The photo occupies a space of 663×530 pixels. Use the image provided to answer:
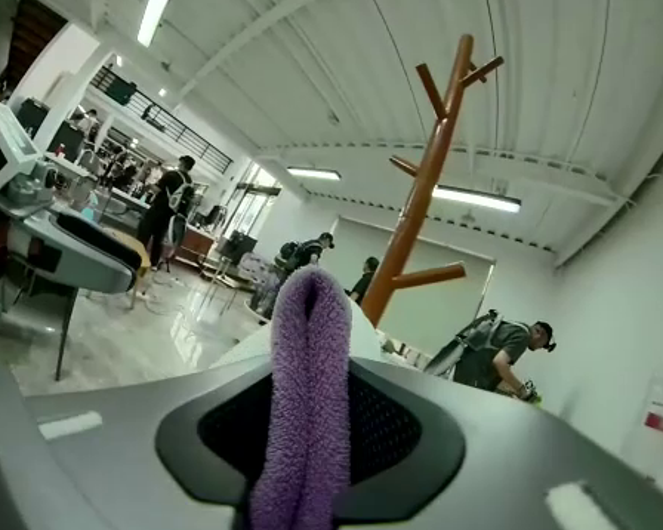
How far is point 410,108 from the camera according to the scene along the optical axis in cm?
178.5

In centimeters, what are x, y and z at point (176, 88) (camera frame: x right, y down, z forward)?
(-239.2, -274.4, 240.7)

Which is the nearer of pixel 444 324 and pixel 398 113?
pixel 398 113

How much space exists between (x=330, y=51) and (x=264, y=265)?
14.127ft

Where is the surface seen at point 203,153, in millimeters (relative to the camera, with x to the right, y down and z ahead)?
(-3139, -2733, 4603)

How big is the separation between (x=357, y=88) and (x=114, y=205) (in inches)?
157.64

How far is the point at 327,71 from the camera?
1703 mm

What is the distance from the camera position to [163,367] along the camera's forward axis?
128.9 cm

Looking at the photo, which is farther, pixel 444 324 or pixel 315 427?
pixel 444 324

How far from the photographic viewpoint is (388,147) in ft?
8.119

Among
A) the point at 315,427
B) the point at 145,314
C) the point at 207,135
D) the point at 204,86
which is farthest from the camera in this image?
the point at 207,135

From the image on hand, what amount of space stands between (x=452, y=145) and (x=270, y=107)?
2.406 metres

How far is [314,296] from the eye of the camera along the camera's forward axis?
9.6 centimetres

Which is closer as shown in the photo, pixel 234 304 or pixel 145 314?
pixel 145 314

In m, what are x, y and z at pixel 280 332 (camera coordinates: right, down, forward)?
(-0.021, 0.028, 0.089)

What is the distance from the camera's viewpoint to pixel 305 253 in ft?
9.735

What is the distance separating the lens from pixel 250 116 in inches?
117.50

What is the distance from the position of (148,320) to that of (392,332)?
3.548m

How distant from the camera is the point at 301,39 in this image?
1.405 m

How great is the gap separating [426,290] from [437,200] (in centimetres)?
151.5

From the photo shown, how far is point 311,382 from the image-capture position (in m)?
0.080

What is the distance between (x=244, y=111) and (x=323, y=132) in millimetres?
1393

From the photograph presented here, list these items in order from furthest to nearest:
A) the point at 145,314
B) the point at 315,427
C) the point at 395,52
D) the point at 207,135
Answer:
the point at 207,135 > the point at 145,314 > the point at 395,52 > the point at 315,427
